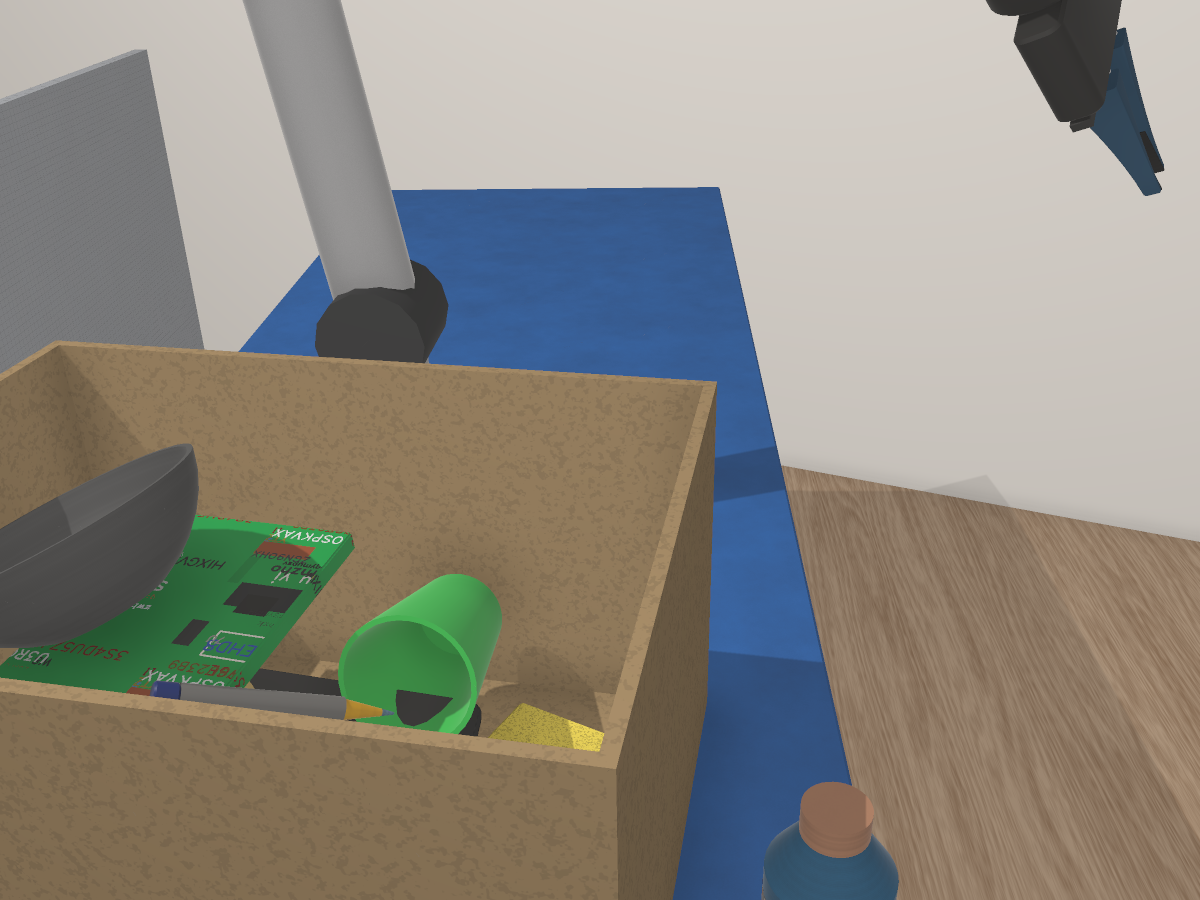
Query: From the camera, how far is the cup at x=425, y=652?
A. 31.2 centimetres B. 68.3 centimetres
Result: B. 68.3 centimetres
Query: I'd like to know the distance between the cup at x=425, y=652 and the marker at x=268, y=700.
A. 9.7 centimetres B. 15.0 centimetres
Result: B. 15.0 centimetres
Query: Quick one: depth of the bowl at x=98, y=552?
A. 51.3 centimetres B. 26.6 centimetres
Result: A. 51.3 centimetres
